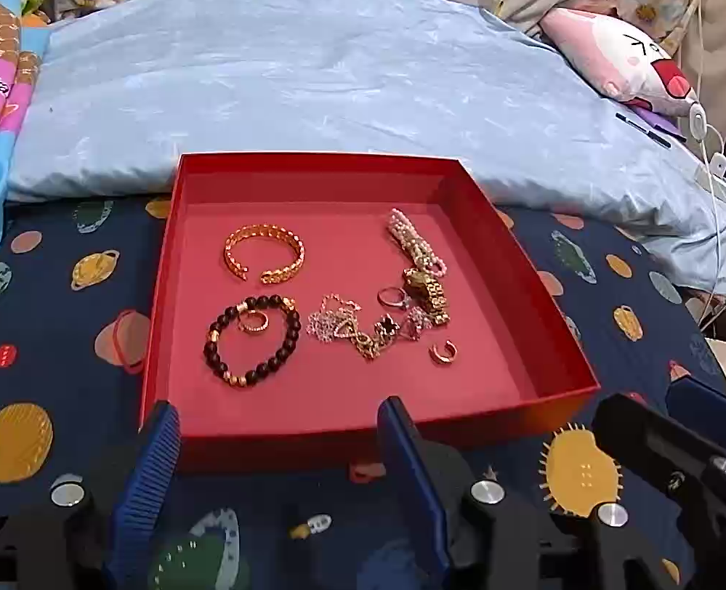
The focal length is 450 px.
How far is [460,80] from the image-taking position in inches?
24.83

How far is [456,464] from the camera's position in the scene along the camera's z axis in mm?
93

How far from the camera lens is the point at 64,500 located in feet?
0.20

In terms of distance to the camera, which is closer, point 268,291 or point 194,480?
point 194,480

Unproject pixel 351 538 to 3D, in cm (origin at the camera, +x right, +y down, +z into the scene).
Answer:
(-0.1, 11.9, 19.8)

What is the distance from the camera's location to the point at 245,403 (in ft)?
0.78

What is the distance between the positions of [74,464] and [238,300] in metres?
0.15

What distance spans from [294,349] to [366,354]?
4.5 centimetres

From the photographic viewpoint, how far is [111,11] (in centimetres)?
64.5

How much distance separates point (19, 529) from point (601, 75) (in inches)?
45.24

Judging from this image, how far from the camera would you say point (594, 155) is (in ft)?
1.76

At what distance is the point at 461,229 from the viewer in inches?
14.97

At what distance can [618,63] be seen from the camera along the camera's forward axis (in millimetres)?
820

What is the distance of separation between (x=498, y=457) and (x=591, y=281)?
0.735 ft

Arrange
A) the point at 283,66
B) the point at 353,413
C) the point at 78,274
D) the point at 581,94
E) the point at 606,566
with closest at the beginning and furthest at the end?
the point at 606,566
the point at 353,413
the point at 78,274
the point at 283,66
the point at 581,94

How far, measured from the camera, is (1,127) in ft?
0.99

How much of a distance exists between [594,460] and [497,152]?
0.32m

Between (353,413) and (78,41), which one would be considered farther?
(78,41)

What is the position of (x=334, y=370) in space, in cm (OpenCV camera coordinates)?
(-1.6, 4.6, 26.6)

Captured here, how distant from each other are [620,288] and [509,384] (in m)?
0.20

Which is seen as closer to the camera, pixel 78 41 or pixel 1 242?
pixel 1 242

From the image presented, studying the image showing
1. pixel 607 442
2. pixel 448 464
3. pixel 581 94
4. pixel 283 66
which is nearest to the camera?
pixel 448 464

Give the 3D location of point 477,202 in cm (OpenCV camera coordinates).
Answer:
(9.6, -7.5, 35.7)
